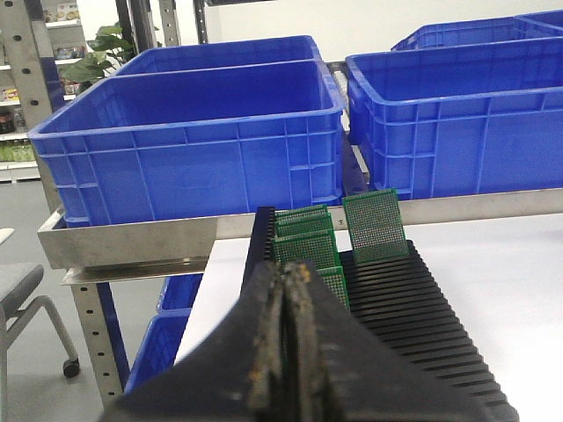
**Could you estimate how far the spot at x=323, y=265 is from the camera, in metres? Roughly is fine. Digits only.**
0.41

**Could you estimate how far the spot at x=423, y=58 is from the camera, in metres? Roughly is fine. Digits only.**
0.82

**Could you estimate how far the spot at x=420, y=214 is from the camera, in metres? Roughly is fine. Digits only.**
0.62

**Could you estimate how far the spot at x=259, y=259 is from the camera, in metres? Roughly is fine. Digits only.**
0.37

